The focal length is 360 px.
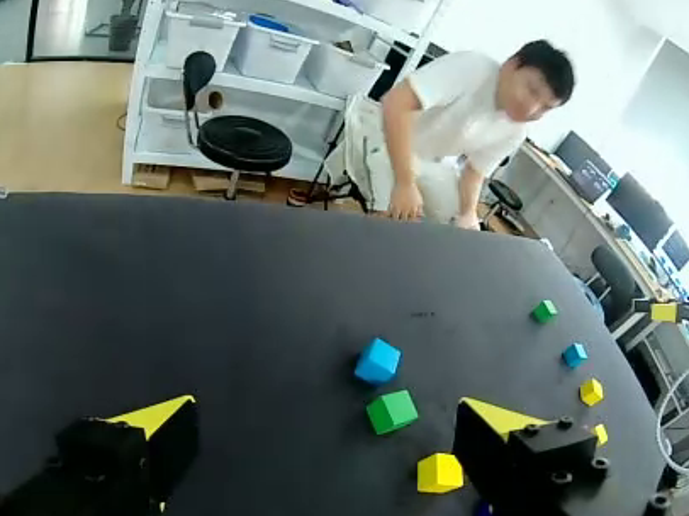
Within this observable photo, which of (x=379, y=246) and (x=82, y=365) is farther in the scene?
(x=379, y=246)

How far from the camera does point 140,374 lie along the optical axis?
240mm

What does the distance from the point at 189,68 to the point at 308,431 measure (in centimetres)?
94.9

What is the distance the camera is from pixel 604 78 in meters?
2.352

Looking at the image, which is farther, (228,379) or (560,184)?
(560,184)

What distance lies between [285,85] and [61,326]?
140.1 cm

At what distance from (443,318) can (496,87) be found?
746mm

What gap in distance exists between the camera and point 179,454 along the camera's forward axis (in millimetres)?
82

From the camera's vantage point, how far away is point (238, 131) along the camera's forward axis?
1.095 m

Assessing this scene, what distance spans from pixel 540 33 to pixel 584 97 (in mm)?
942

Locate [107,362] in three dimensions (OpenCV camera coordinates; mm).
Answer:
(-188, 82, 231)

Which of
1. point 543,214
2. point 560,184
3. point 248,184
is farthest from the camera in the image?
point 543,214

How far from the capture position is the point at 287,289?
1.238 ft

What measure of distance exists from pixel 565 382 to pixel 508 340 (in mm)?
145

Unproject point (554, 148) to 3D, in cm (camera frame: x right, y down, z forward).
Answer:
(203.2, -107.0, 292.1)

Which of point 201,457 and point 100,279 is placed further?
point 100,279

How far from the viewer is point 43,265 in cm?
25.1

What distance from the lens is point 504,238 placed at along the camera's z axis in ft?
2.496

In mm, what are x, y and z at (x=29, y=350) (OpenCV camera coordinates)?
(-253, 72, 197)

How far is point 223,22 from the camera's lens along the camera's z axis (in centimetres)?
103.5

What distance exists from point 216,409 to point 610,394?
701 millimetres

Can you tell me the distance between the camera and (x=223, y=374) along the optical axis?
0.906 ft

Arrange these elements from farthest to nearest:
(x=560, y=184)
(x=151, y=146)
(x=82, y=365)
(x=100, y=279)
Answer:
(x=560, y=184)
(x=151, y=146)
(x=100, y=279)
(x=82, y=365)
